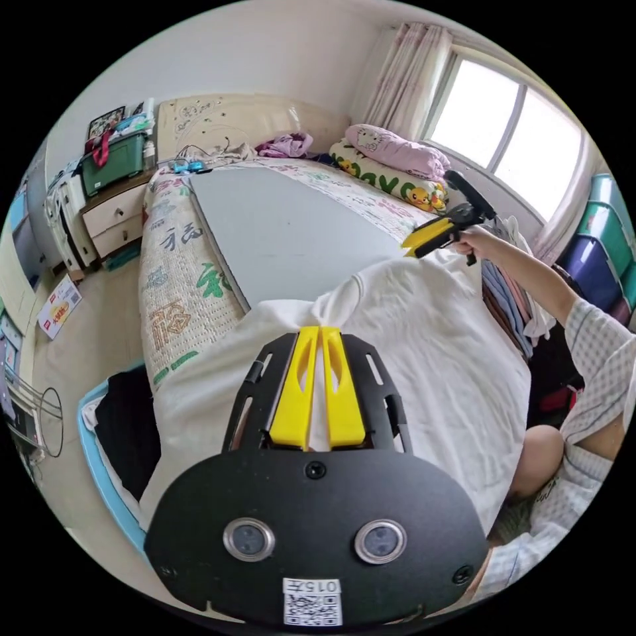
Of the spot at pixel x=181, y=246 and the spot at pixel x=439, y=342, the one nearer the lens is the spot at pixel x=439, y=342.
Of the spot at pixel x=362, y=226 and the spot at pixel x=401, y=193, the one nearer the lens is the spot at pixel x=362, y=226.
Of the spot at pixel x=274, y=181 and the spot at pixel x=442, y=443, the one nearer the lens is the spot at pixel x=442, y=443.
